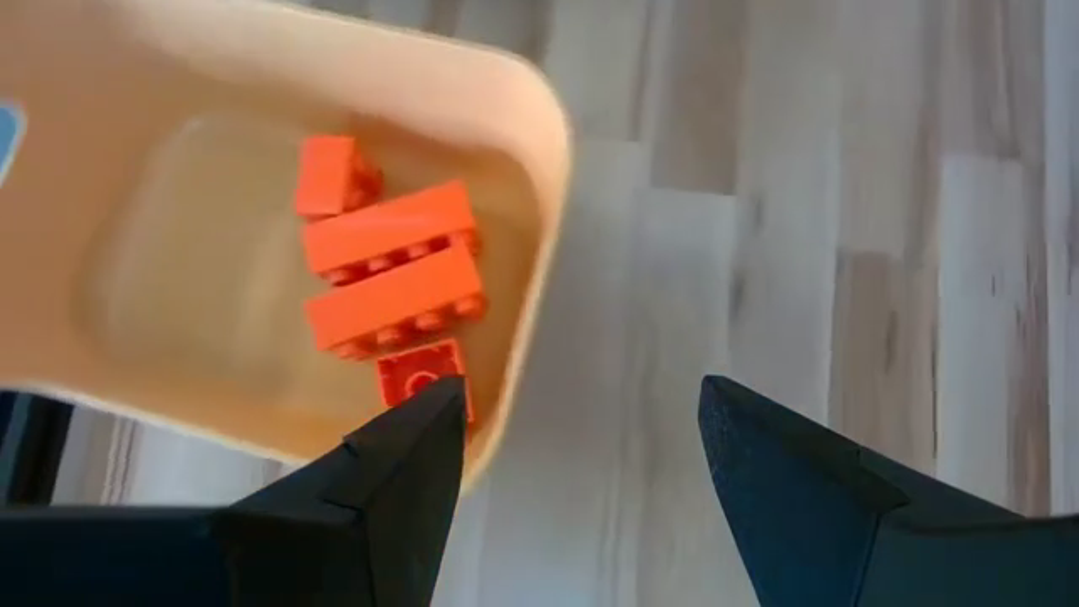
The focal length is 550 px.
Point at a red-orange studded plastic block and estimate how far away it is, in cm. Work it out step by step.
Pixel: (380, 236)
Opposite edges: (305, 253), (473, 215)
Size in pixels = sqrt((473 - 305)^2 + (253 - 215)^2) = 172 px
Real size: about 6.6 cm
Distance = focal length * real size / size in pixels = 550 * 6.6 / 172 = 21.1 cm
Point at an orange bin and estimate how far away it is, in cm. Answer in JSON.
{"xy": [174, 93], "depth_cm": 23.2}
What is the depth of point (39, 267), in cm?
21.0
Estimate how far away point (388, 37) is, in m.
0.170
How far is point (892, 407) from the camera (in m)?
0.223
